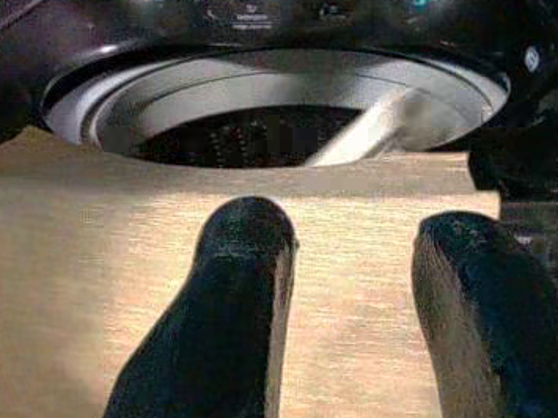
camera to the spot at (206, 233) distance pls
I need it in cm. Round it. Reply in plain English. From the viewpoint of this photo, the spot at (206, 233) is 9 cm away.
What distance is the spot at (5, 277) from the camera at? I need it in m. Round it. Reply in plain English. The camera is separated from the spot at (5, 277) by 0.41 m.
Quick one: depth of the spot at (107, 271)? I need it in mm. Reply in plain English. The camera sees the spot at (107, 271) at a depth of 390 mm.
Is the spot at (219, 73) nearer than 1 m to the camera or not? yes
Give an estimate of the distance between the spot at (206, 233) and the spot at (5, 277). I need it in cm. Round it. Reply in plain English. Straight-line distance, the spot at (206, 233) to the spot at (5, 277): 36 cm.
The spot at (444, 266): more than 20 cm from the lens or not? no
